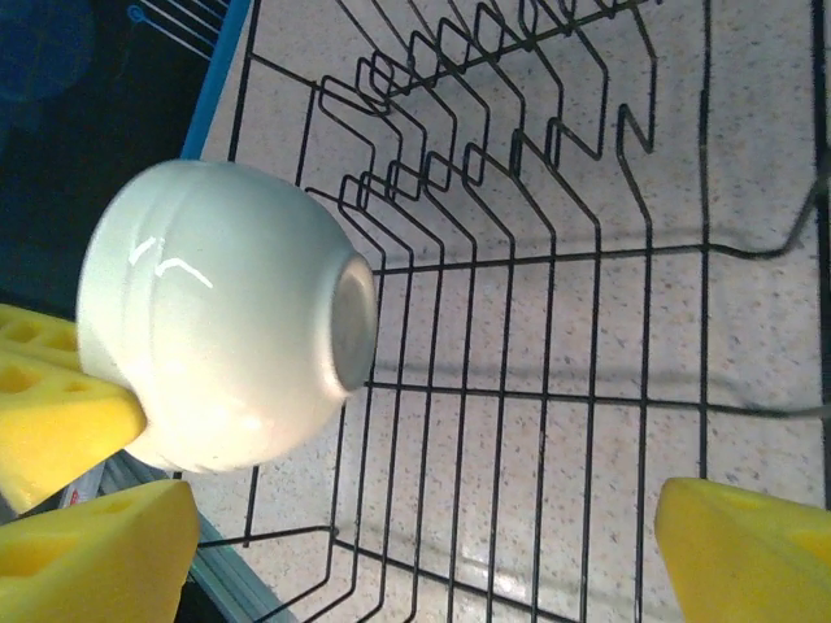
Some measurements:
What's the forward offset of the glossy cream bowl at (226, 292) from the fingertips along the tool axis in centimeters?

5.9 centimeters

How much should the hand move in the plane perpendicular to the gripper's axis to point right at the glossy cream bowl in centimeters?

5.4 centimeters left, 1.7 centimeters up

